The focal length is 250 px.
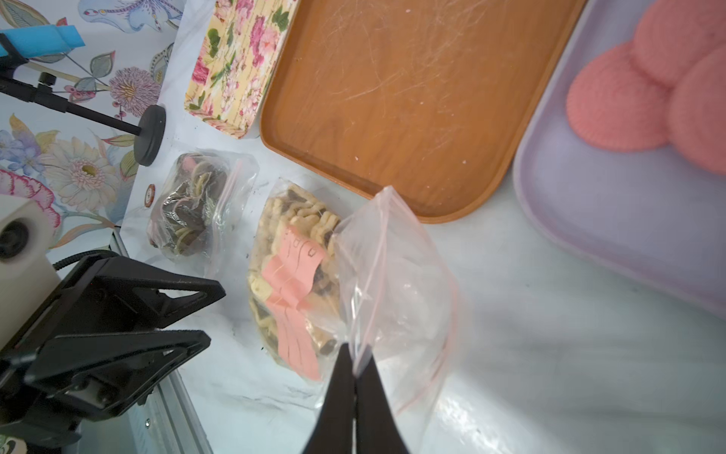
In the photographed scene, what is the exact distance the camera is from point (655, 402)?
8.9cm

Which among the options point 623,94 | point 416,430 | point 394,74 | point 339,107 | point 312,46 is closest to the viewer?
point 623,94

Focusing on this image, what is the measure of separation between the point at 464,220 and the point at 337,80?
0.15 meters

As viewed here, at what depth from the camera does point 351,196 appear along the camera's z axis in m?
0.18

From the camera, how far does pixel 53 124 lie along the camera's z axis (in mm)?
472

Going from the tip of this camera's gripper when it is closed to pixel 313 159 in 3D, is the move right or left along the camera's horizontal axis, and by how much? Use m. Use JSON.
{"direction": "left", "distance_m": 0.034}

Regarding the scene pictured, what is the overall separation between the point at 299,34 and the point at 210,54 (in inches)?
8.31

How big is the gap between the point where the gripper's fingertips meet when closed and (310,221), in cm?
7.6

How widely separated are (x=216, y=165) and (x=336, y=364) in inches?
10.93

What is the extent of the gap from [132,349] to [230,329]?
106 millimetres

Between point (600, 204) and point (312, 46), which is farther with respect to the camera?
point (312, 46)

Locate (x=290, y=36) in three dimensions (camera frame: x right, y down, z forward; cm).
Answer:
(-6.0, -16.0, 24.1)

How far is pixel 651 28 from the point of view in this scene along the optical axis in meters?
0.10

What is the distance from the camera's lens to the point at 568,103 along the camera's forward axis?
0.11m

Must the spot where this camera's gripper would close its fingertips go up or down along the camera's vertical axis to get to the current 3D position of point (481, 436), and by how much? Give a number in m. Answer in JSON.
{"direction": "down", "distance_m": 0.044}

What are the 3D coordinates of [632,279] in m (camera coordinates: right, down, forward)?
(0.106, 0.022, 0.096)

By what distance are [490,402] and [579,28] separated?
16.0 cm

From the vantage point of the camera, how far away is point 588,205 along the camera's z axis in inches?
4.12

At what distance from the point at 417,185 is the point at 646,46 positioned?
0.10 m

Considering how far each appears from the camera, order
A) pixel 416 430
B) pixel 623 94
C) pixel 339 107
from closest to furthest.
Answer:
pixel 623 94 < pixel 416 430 < pixel 339 107

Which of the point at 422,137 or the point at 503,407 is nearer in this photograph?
the point at 503,407

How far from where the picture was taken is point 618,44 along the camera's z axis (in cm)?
10.5

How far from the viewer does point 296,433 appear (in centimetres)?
18.1

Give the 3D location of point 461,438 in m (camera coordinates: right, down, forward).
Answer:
(0.051, 0.099, 0.121)

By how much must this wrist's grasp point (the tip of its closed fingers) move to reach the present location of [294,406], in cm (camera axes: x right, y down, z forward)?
(-4.4, 7.8, 9.0)

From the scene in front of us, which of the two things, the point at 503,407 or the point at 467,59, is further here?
the point at 467,59

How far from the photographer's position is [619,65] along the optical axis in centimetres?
10.3
